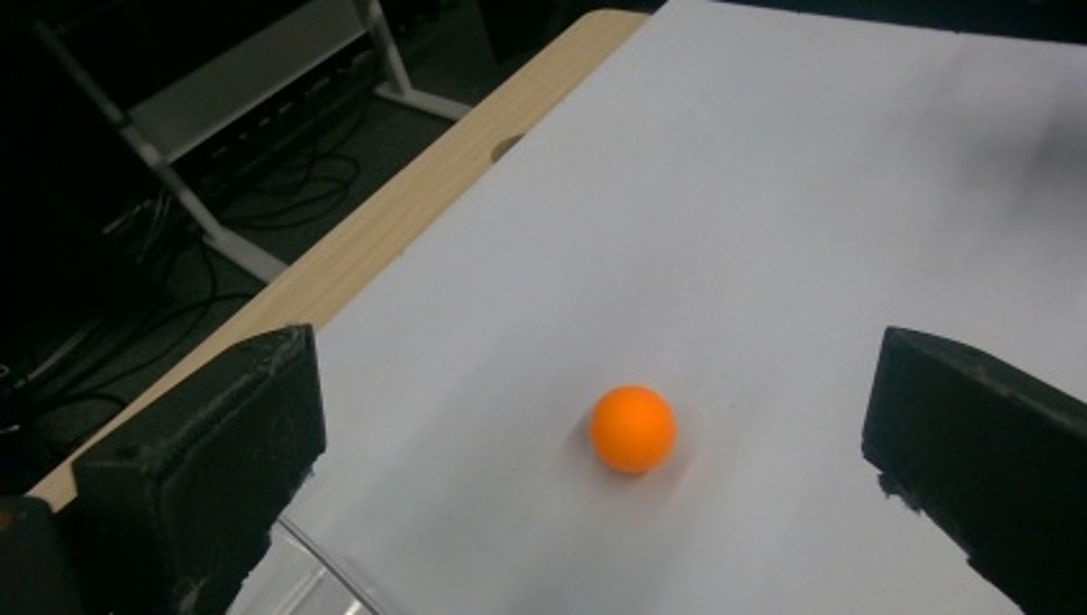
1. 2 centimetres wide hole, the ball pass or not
no
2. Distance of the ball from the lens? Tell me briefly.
It's 25 centimetres away.
